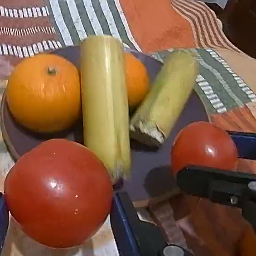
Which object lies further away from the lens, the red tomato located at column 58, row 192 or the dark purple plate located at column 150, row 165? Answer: The dark purple plate.
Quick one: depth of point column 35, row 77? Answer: 19.9 cm.
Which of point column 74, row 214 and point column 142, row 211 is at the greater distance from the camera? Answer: Point column 142, row 211.
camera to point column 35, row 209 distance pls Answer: 9.6 cm.
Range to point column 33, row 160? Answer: 10.4 cm.
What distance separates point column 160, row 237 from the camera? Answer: 9.1 cm.
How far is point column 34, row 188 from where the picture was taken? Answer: 9.7 cm.
